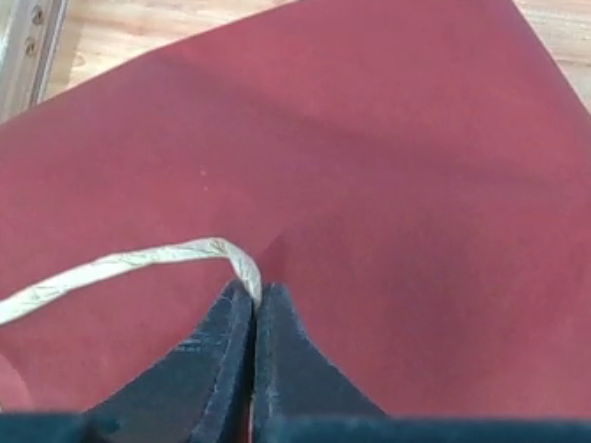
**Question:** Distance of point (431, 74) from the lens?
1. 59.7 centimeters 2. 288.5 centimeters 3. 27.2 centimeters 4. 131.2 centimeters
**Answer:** 3

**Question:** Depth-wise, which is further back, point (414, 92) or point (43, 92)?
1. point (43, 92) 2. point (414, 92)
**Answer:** 1

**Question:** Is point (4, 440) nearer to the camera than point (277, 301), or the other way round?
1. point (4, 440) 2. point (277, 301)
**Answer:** 1

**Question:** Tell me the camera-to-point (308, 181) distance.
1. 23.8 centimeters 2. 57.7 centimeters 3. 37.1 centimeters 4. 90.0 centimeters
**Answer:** 1

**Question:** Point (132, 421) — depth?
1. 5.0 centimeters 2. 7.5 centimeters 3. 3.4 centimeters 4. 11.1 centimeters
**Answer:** 2

